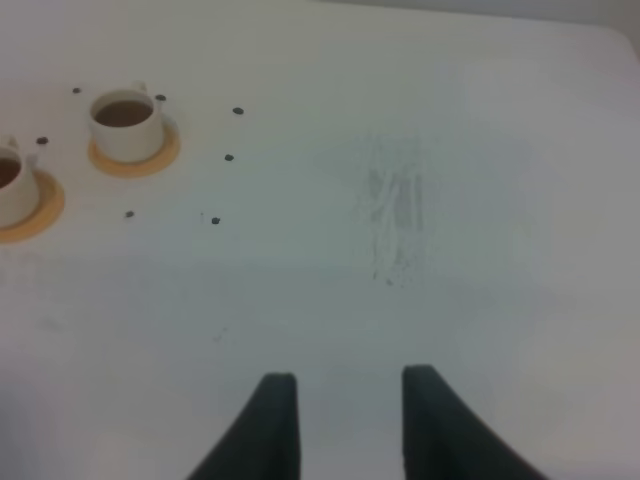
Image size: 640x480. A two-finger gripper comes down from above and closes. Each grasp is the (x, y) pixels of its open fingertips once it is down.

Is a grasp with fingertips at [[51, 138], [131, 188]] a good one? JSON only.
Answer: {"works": false, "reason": "slips"}

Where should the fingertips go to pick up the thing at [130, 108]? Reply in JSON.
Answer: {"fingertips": [[80, 147], [179, 129]]}

